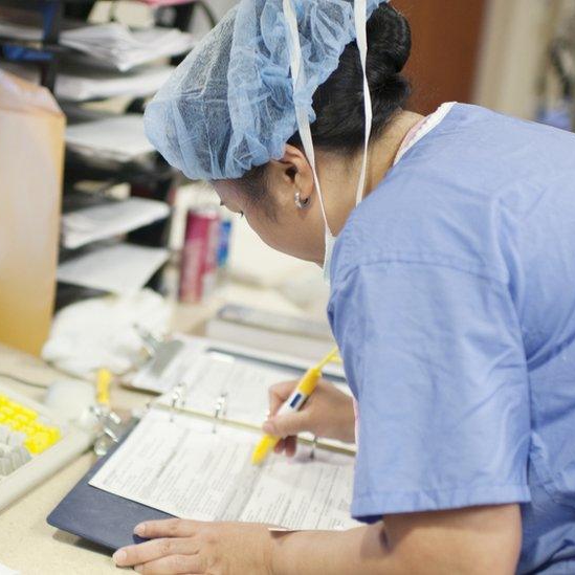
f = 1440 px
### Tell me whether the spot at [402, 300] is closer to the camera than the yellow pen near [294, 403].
Yes.

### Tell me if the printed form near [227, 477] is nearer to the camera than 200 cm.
Yes.

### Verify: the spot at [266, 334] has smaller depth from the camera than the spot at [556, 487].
No.

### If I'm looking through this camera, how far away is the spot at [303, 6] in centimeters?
108.1

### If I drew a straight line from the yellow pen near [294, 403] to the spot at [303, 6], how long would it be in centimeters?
38.0

